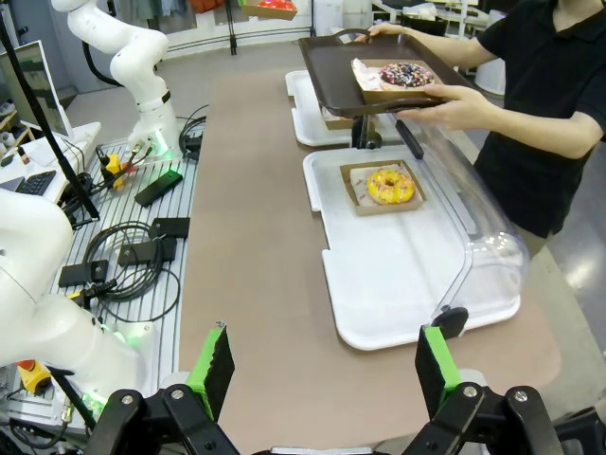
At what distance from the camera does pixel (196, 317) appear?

51.5 cm

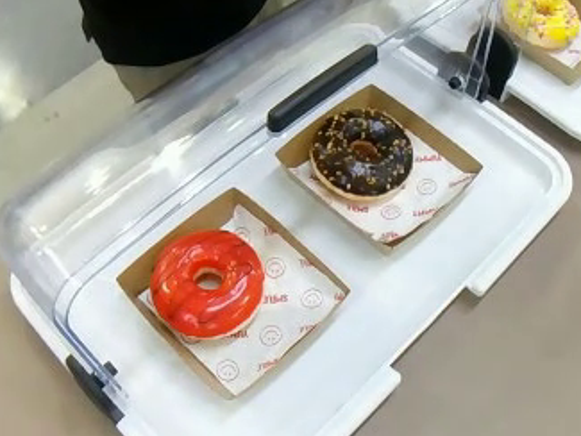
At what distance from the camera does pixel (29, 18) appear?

209.7 cm

